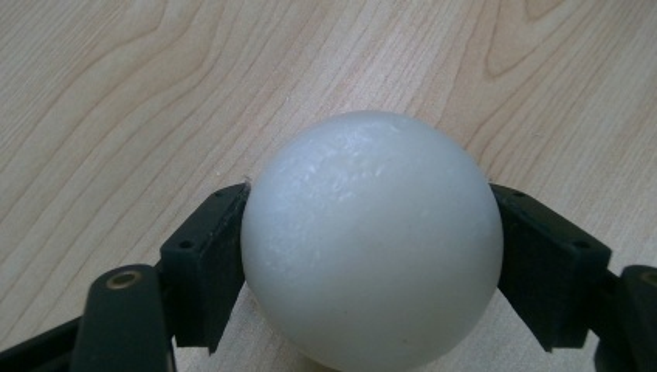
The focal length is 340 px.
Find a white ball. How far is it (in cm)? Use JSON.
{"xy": [372, 225], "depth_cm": 7.0}
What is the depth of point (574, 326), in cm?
6.9
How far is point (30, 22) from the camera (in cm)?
13.1
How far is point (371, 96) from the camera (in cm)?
12.1
